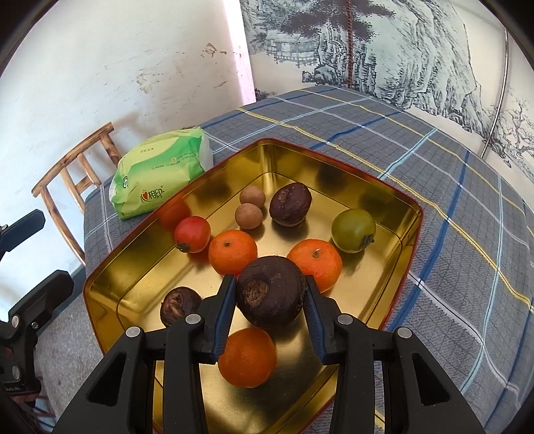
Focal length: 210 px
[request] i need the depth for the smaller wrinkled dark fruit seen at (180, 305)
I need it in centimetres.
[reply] Roughly 12.8 cm from the viewpoint.
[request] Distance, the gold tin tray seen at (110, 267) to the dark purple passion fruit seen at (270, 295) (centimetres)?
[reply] They're about 13.7 cm apart.
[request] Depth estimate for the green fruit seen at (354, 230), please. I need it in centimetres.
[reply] It's roughly 14.7 cm from the lens.
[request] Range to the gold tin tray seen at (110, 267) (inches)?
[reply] Its depth is about 5.2 in.
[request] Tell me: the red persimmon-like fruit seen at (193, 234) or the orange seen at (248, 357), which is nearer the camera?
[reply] The orange, by the look of it.
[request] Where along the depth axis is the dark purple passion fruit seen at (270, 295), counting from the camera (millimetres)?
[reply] It's roughly 97 mm from the lens.
